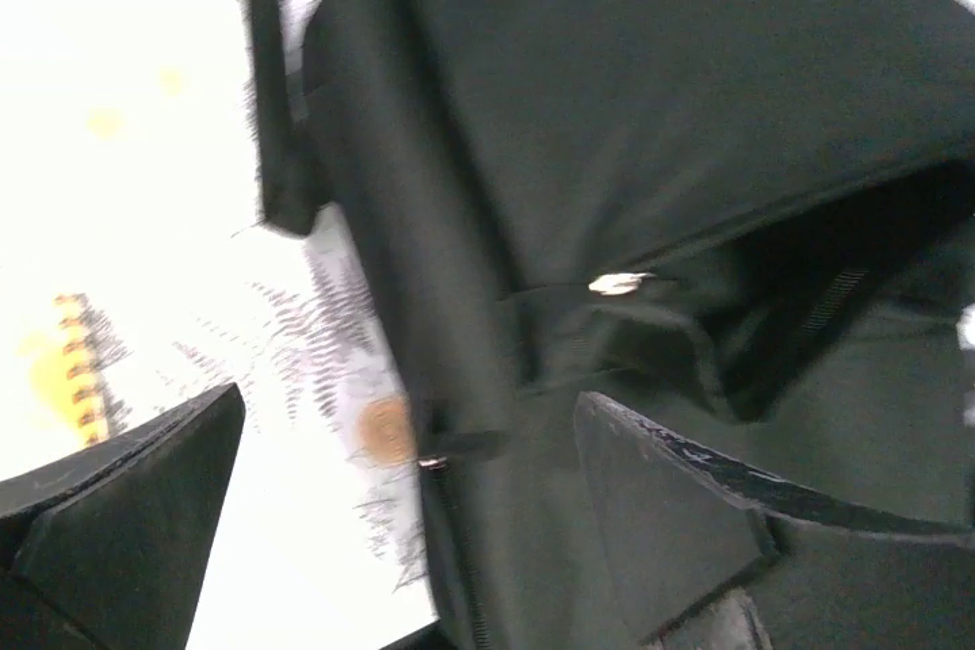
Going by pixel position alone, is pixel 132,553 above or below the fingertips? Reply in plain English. In the picture, pixel 132,553 is below the fingertips.
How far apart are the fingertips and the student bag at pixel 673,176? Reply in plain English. Looks like 13.0 cm.
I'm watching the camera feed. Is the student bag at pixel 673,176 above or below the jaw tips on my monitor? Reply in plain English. In the photo, the student bag at pixel 673,176 is above the jaw tips.
